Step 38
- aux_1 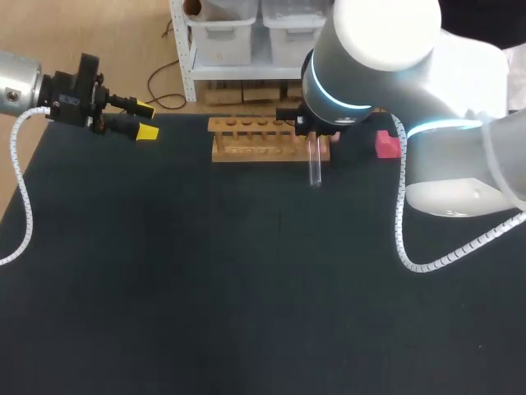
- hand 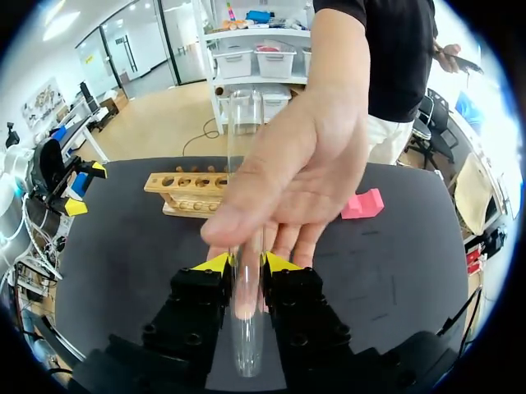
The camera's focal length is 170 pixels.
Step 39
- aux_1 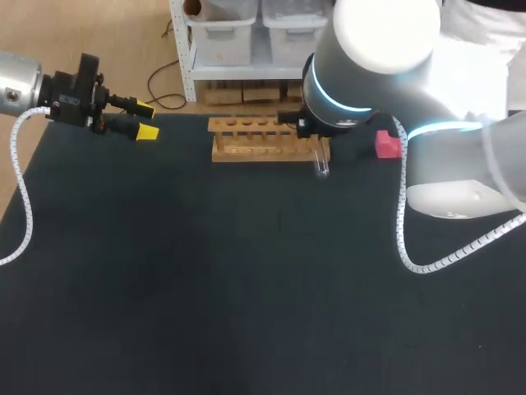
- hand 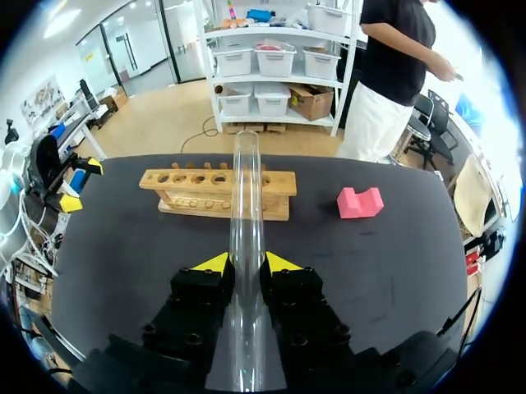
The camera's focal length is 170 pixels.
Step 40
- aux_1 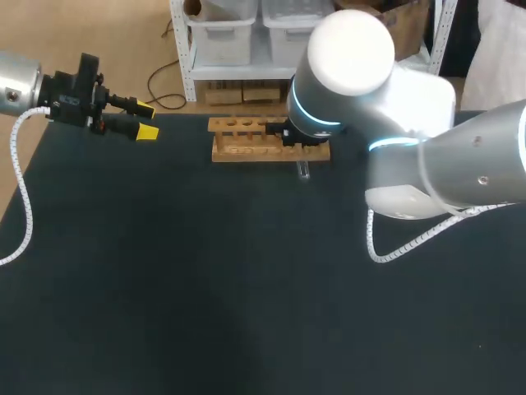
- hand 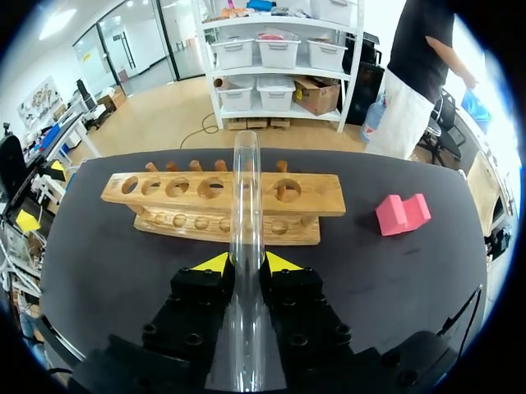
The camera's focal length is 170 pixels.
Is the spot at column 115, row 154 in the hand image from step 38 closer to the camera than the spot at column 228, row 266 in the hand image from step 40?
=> No
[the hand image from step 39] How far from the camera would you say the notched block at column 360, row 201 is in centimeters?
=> 27.7 centimeters
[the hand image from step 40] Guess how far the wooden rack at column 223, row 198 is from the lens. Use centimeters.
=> 12.8 centimeters
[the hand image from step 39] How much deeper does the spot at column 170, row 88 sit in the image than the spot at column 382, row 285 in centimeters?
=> 241.9 centimeters
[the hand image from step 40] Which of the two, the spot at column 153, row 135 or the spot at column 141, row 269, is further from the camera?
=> The spot at column 153, row 135
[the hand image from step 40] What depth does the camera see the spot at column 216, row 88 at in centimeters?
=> 118.9 centimeters
